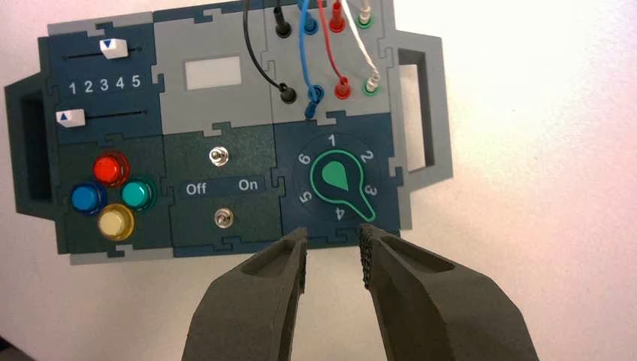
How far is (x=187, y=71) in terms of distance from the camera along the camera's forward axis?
0.279 m

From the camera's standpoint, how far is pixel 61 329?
1.258 ft

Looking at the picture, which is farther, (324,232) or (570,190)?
(570,190)

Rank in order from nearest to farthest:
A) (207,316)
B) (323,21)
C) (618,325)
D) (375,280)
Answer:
(207,316)
(375,280)
(323,21)
(618,325)

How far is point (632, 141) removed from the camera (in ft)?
1.103

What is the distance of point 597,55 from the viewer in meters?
0.338

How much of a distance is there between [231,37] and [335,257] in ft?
0.805

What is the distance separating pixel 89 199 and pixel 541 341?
47.6 centimetres

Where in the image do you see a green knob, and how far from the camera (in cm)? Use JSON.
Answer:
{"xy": [336, 177], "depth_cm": 25.0}

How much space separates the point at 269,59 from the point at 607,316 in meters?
0.435

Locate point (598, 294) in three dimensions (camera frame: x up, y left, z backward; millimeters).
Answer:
(-124, -302, -340)

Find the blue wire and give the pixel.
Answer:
(303, 57)

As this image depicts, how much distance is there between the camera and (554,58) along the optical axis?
1.119 ft

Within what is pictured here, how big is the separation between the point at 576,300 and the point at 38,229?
2.042 ft

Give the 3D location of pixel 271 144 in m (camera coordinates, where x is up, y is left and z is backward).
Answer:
(0.030, 0.039, -0.275)

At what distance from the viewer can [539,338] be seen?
0.344 metres

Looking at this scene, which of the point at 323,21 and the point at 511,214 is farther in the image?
the point at 511,214

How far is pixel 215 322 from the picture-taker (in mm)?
69

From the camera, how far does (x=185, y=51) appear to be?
27.9cm
